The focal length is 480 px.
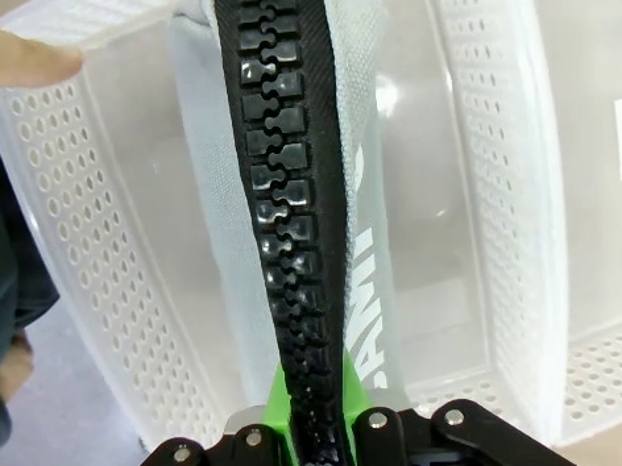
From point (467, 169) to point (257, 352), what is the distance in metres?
0.153

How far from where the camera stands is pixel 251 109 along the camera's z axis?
0.321 feet

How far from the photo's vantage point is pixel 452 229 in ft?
0.856

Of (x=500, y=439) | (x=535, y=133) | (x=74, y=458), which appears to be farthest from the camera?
(x=74, y=458)

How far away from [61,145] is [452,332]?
0.801 ft

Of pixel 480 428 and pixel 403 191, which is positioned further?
pixel 403 191

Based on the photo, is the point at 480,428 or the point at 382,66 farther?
the point at 382,66

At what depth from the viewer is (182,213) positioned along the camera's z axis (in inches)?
10.04

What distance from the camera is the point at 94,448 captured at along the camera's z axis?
1.532 metres

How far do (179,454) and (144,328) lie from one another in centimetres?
15.4

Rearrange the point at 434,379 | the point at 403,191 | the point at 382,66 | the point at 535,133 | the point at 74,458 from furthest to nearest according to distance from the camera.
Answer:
the point at 74,458 > the point at 434,379 > the point at 403,191 > the point at 382,66 > the point at 535,133

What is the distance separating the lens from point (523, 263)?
0.214 metres

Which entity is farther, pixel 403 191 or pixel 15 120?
pixel 403 191

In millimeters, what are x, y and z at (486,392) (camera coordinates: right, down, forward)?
(111, 101, 278)

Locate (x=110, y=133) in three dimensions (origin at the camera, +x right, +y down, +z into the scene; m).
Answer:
(-0.107, -0.053, 0.237)

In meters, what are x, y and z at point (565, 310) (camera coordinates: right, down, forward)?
(0.116, 0.035, 0.195)

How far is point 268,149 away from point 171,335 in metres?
0.205

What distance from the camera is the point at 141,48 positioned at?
0.221 metres

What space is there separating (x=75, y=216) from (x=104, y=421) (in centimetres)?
155.7

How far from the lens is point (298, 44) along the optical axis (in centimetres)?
9.7

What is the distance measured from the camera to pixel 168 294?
272 mm

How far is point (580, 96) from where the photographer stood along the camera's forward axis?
9.13 inches

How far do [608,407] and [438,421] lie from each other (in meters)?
0.209
